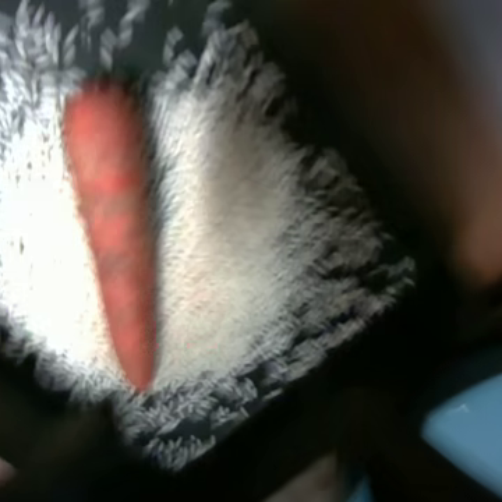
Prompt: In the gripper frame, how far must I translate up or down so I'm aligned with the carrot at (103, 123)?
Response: Up by 0.043m

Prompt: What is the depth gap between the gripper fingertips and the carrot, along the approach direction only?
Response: About 0.091m

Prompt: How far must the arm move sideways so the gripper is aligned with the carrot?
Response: Left by 0.044m

